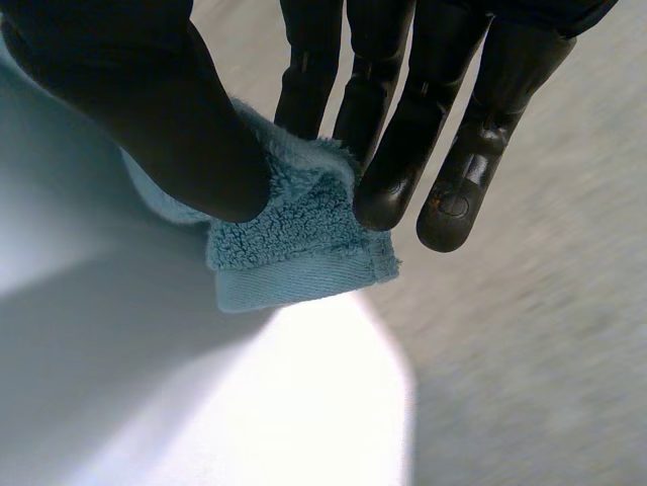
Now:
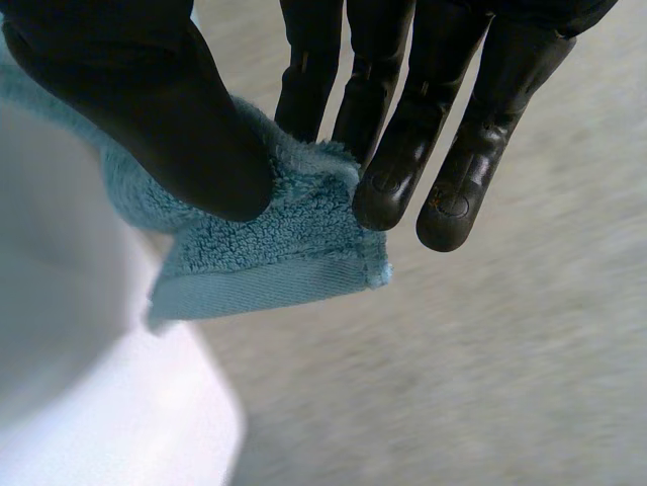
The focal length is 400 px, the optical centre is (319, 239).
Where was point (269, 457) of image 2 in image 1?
[439, 410]
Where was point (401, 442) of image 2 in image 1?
[595, 393]
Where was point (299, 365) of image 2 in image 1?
[465, 311]
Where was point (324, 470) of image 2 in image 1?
[501, 424]
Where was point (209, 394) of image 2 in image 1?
[373, 346]
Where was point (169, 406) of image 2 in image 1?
[343, 355]
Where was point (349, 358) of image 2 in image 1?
[523, 300]
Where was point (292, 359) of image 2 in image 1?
[457, 306]
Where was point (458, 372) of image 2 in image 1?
out of view
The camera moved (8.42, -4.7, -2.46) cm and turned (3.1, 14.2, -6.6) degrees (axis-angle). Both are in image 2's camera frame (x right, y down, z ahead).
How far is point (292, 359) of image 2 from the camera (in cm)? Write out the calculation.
In image 1: (457, 306)
Lens distortion: small
Corrected for the turn = (457, 306) rotated by (-3.1, -14.2, 6.6) degrees = (345, 334)
Parallax in x = 345 - 292 = 53 px
Pixels from centre = 345 - 319 = 26 px
Depth = (focal length × move right - pixels from centre × move ahead) / parallax = (400 × 8.42 - 26 × (-2.46)) / 53 = (3368 - (-63.96)) / 53 = 3431.96 / 53 = 64.8 cm
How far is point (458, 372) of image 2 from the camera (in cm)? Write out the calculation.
In image 1: out of view, so can't triangulate
Depth ≈ 64.1 cm
